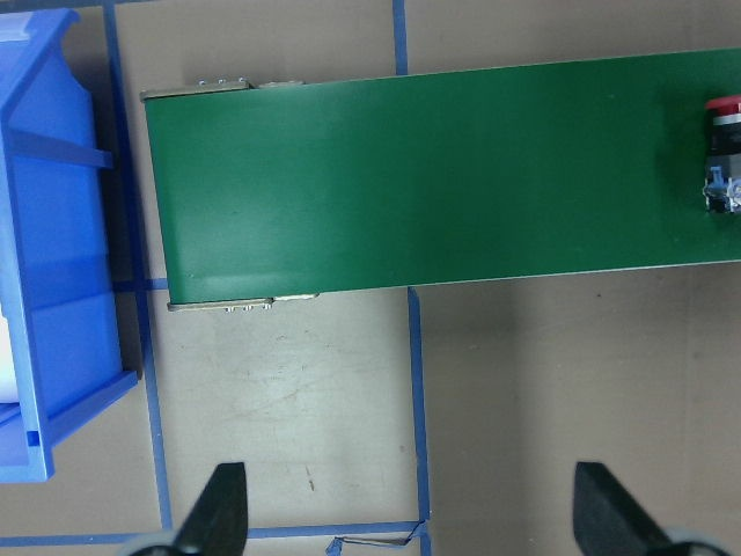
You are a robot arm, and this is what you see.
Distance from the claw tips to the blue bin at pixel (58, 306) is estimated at 32.8 cm.
